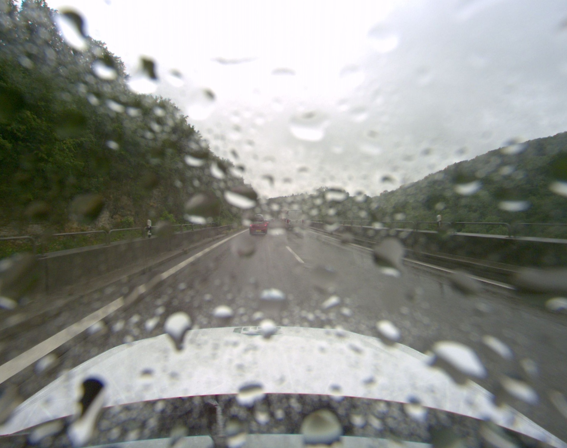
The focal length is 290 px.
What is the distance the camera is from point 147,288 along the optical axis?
623cm

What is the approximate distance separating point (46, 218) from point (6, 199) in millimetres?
2474

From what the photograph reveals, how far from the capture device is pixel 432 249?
1218 centimetres

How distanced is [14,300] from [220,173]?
5679 cm

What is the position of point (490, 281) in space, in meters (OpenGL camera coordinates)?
(4.64, -1.29, -7.21)

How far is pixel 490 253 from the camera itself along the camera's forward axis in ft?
30.8

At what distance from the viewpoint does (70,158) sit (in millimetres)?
19202

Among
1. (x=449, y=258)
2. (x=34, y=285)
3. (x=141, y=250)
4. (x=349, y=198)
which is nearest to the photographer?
(x=34, y=285)

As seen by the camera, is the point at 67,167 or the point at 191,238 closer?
the point at 191,238

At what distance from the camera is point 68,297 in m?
5.03

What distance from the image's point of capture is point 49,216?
751 inches

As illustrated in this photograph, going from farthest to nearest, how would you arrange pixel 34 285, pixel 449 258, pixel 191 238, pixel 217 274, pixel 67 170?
pixel 67 170, pixel 191 238, pixel 449 258, pixel 217 274, pixel 34 285

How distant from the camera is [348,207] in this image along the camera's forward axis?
67.6 m

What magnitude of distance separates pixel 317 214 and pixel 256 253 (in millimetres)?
48877

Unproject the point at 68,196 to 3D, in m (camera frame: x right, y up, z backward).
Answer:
(-16.03, 2.04, -19.98)

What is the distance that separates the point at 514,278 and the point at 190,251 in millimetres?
11293

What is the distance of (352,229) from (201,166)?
111 feet

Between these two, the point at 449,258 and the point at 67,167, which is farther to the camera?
the point at 67,167

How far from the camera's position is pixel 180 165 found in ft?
129

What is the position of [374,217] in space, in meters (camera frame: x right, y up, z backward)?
(18.16, 1.45, -61.97)

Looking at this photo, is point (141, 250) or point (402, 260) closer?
point (141, 250)

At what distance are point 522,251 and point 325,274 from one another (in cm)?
510

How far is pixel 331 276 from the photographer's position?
7.46 m
